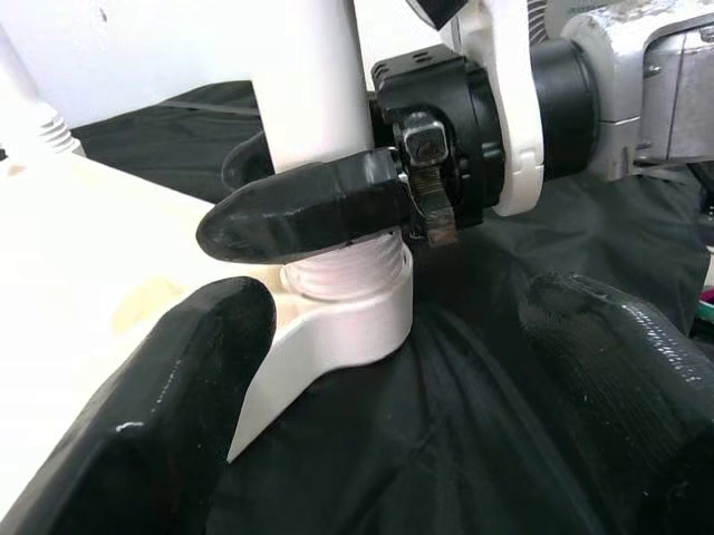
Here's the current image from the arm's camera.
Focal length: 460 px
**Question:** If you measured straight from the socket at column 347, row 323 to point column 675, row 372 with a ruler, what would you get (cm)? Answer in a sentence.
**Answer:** A straight line from the socket at column 347, row 323 to point column 675, row 372 would be 13.6 cm long.

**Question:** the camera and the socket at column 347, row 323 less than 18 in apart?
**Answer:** yes

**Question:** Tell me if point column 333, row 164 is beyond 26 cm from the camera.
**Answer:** no

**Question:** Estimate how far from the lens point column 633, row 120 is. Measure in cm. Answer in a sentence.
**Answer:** From where the picture was taken, point column 633, row 120 is about 13.5 cm away.

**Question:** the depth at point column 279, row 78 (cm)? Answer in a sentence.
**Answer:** Point column 279, row 78 sits 13.5 cm from the camera.

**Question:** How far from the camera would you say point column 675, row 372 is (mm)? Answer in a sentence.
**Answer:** From the lens, point column 675, row 372 is about 61 mm away.

